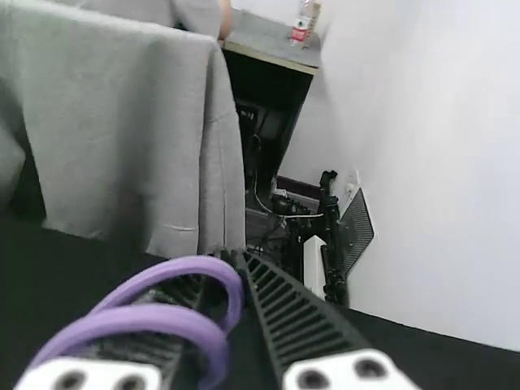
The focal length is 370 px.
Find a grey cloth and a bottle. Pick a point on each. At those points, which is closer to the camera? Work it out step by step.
Grey cloth: at (125, 103), depth ≈ 56.4 cm
Bottle: at (301, 28), depth ≈ 150.7 cm
Depths: 56.4 < 150.7
Closer: grey cloth
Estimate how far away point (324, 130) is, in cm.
171.2
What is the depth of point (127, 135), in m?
0.60
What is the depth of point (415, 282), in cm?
92.4
